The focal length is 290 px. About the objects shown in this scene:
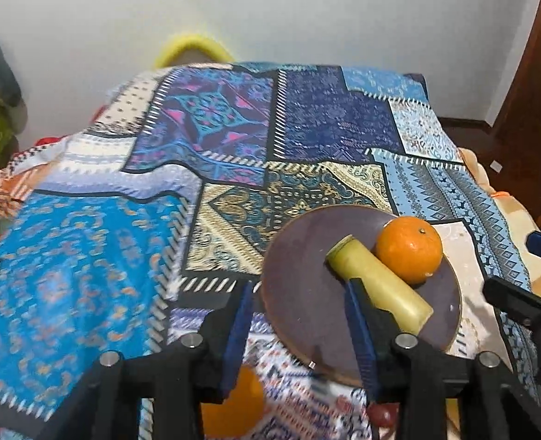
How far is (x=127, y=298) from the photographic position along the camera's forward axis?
0.229m

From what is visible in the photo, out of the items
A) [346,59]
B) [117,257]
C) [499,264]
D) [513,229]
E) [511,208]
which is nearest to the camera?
[117,257]

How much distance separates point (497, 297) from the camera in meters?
0.120

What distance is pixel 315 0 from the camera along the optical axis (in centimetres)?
94.6

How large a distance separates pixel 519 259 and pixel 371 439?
299mm

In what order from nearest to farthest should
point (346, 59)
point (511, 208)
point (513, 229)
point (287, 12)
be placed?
point (513, 229) < point (511, 208) < point (287, 12) < point (346, 59)

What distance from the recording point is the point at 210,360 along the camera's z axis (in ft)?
0.245

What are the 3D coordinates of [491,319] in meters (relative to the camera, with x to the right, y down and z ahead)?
(0.234, 0.111, 0.225)

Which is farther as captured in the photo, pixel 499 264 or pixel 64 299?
pixel 499 264

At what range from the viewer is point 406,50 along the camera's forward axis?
3.899 feet

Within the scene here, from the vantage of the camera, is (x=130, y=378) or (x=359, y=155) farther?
(x=359, y=155)

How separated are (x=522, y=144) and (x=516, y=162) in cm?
14.2

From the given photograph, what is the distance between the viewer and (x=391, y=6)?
989 mm

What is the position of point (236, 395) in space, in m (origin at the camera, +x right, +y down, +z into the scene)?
(-0.025, 0.113, 0.158)

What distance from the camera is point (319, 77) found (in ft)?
1.635

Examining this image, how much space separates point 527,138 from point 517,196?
0.494 m

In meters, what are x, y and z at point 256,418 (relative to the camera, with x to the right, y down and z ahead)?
(-0.014, 0.136, 0.161)

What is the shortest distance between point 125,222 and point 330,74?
453 mm

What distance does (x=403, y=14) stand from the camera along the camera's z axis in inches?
40.20

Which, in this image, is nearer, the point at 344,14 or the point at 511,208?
the point at 511,208

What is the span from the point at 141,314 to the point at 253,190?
19.1cm

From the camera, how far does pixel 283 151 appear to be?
39.1 centimetres

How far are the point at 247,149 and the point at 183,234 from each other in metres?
0.163
